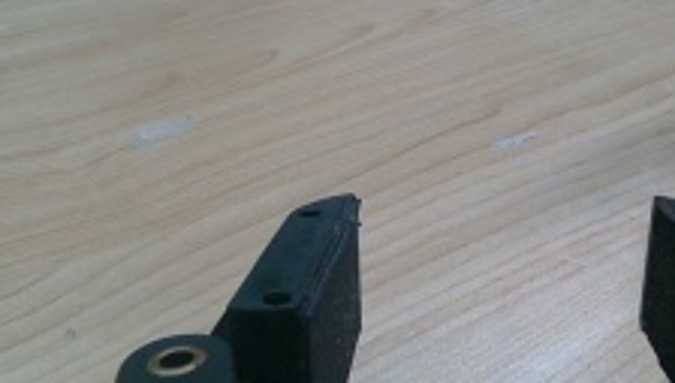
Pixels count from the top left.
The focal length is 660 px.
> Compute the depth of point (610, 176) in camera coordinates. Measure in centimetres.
20.8 centimetres.
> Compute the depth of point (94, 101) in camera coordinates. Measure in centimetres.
26.7 centimetres.
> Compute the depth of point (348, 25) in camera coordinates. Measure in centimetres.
31.4 centimetres.
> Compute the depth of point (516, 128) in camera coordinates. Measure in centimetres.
23.4 centimetres.
